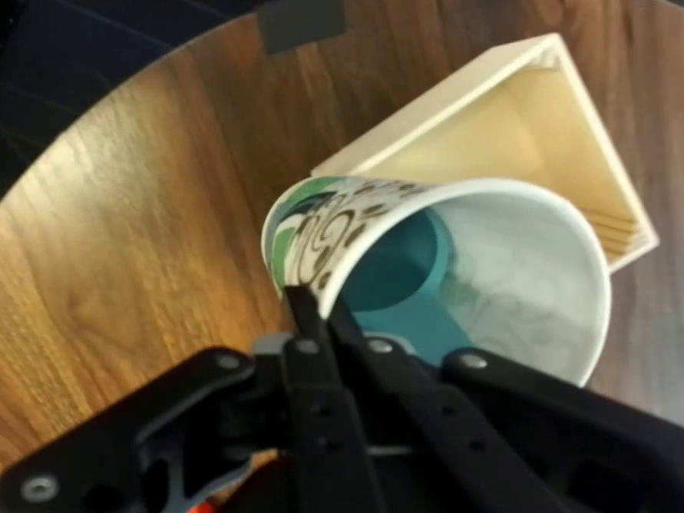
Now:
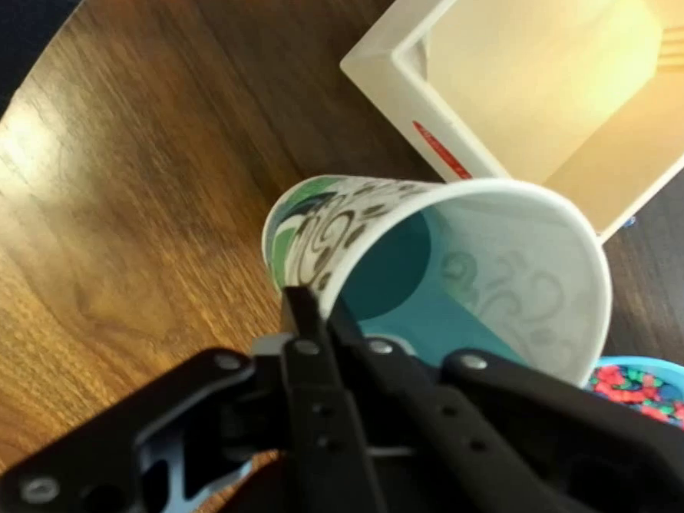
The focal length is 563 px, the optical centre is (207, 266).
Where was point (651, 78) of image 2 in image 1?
hidden
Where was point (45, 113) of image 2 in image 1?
[82, 153]
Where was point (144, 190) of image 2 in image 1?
[143, 229]
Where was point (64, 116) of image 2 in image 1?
[95, 159]
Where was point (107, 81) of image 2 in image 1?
[135, 140]
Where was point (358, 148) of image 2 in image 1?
hidden
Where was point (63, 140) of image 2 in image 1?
[90, 176]
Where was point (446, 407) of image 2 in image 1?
on the gripper
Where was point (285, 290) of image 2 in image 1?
on the gripper
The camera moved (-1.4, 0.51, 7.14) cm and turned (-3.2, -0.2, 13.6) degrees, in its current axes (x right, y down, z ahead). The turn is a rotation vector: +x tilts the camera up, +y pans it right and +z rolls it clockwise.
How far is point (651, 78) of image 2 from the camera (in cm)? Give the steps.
Same point in image 1: hidden, so can't triangulate
Depth by eye ≈ 29.4 cm
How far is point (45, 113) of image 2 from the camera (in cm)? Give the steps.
Same point in image 1: (82, 153)
Lens distortion: small
With the camera's turn undone = (82, 153) rotated by (3.2, 0.2, -13.6) degrees = (56, 153)
Disparity in y = 153 − 113 = 40 px
Pixels from centre = 153 − 266 = -113 px
Depth = (focal length × move down − pixels from centre × move ahead) / disparity = (563 × 0.51 − (-113) × 7.14) / 40 = (287.13 − (-806.82)) / 40 = 1093.95 / 40 = 27.3 cm
